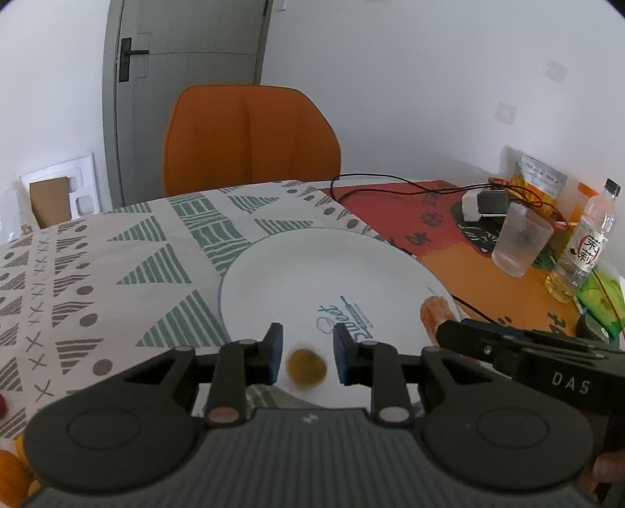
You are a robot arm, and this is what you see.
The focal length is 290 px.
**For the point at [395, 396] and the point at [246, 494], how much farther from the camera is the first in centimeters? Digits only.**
3.1

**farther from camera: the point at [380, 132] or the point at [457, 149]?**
point at [380, 132]

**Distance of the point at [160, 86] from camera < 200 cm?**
yes

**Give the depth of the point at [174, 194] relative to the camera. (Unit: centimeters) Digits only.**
54.1

